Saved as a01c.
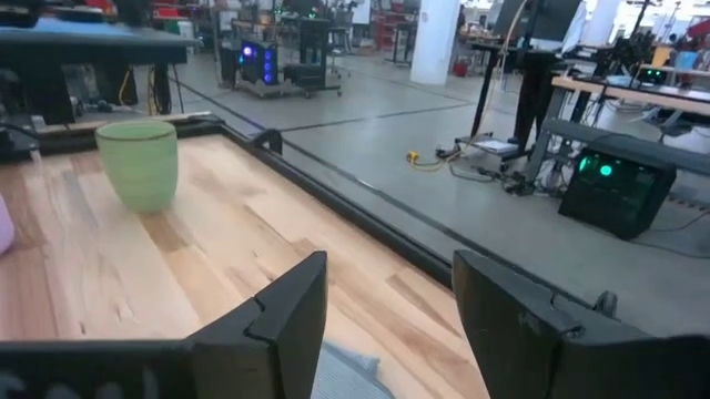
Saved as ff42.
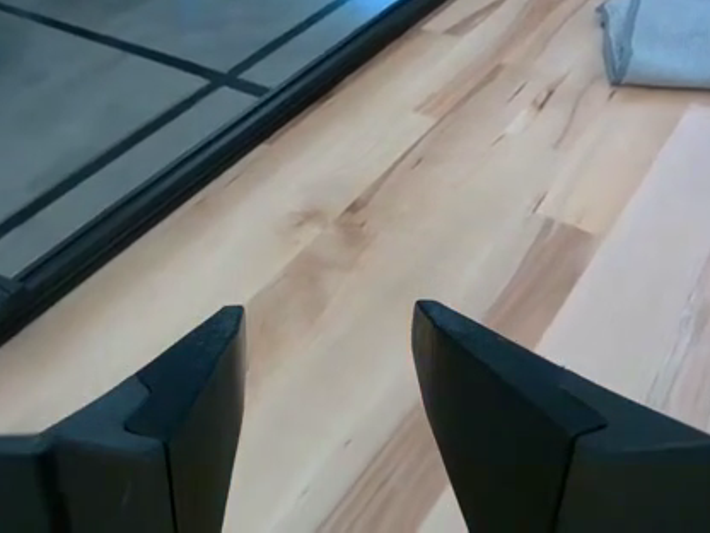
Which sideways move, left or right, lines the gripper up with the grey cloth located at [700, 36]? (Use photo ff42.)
right
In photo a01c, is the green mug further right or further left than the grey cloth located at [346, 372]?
left
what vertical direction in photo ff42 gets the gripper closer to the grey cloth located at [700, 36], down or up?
up
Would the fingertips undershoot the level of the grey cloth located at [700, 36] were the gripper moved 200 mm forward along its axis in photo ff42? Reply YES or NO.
YES
